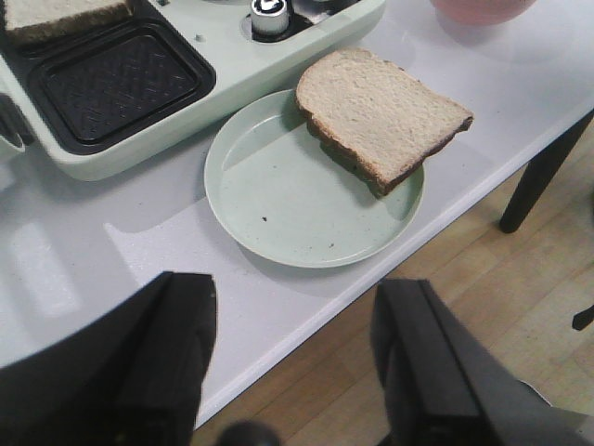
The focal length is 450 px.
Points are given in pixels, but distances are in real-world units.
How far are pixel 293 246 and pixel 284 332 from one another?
0.217ft

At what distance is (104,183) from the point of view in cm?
40.0

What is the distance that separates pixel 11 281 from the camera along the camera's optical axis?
354 mm

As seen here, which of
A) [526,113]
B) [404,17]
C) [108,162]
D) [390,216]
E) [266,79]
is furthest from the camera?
[404,17]

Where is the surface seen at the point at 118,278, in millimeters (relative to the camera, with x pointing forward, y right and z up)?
(355, -139, -59)

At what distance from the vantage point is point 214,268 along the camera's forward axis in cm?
35.9

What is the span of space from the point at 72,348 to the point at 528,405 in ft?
0.245

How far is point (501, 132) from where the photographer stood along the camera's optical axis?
16.85 inches

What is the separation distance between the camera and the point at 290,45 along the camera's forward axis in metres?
0.407

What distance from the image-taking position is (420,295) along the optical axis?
10.3 centimetres

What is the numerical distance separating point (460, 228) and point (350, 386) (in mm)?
513

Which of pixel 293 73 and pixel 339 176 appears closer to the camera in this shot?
pixel 339 176

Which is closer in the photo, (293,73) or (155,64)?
(155,64)

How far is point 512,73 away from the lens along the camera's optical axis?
46.7cm

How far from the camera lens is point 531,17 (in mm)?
512

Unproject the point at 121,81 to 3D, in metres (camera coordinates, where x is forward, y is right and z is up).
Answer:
(0.389, -0.150, 0.103)

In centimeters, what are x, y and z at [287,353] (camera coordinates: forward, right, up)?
(32.7, -0.8, -10.8)

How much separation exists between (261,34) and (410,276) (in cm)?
89.0

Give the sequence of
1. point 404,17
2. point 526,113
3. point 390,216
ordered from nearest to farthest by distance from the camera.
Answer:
point 390,216, point 526,113, point 404,17

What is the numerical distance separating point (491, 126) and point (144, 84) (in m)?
0.317

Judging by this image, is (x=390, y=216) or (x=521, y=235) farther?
(x=521, y=235)

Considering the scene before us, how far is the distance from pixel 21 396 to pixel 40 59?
0.411m

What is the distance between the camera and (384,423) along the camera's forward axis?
1.009 metres
